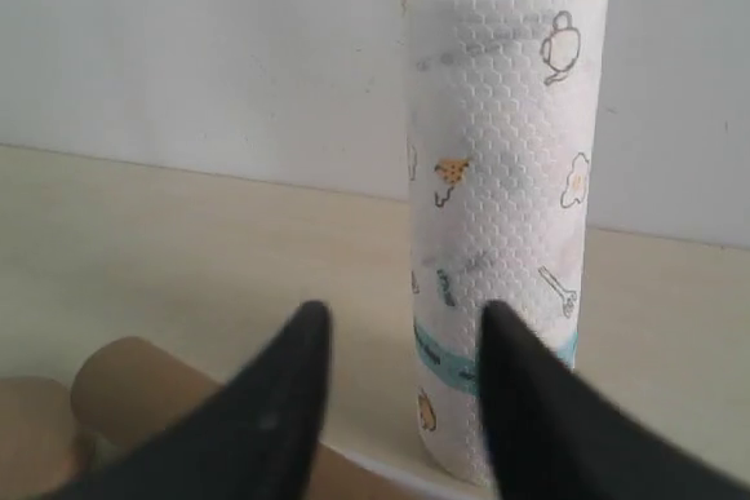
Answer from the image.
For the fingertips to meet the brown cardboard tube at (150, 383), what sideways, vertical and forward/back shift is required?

12.5 centimeters left; 13.2 centimeters down; 15.8 centimeters forward.

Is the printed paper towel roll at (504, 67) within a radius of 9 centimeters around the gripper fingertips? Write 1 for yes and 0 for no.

0

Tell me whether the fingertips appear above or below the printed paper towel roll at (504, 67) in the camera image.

Below.

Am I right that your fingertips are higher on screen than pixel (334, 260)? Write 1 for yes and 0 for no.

0.

